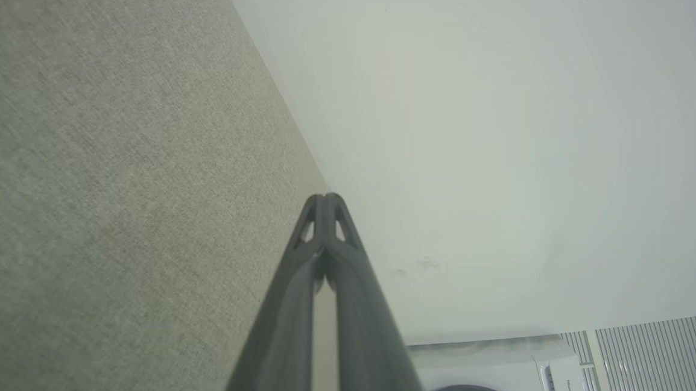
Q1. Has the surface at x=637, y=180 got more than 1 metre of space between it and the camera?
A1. no

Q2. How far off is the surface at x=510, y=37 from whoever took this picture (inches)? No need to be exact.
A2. Estimated at 20 inches.

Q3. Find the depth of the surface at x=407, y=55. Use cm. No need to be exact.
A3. The surface at x=407, y=55 sits about 55 centimetres away.

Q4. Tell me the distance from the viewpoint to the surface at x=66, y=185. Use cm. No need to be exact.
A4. Close to 13 centimetres.

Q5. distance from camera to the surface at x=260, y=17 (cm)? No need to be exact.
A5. Around 52 centimetres.

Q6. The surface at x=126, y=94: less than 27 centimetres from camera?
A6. yes

